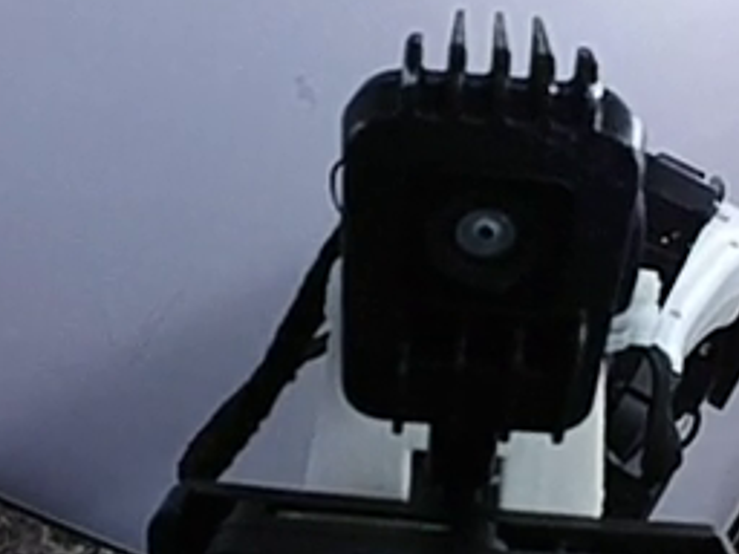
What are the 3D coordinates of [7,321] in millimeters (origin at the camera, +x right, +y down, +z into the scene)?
(-306, 35, 800)

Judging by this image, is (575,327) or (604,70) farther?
(604,70)

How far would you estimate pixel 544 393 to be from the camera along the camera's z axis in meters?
0.14

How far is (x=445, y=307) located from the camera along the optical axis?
0.431ft

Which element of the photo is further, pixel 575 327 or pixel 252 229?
pixel 252 229

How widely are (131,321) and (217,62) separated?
8.73 inches

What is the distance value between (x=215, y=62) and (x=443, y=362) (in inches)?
25.65

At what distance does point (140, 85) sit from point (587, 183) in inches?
26.90

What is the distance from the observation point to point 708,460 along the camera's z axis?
821 mm

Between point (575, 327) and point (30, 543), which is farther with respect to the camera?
point (30, 543)

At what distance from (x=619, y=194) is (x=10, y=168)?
2.404 ft

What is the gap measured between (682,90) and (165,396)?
0.49 m

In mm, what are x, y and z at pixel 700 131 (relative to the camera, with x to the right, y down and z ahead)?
(261, -118, 754)

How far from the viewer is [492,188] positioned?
4.77 inches

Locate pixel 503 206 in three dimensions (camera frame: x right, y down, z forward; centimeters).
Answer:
(1.7, -0.9, 12.2)

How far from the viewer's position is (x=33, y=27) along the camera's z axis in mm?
745

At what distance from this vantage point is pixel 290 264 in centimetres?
78.5

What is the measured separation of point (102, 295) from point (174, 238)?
79mm

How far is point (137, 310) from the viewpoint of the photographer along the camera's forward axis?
0.80 meters

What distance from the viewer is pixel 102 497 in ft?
2.74

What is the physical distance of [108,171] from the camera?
0.77 metres
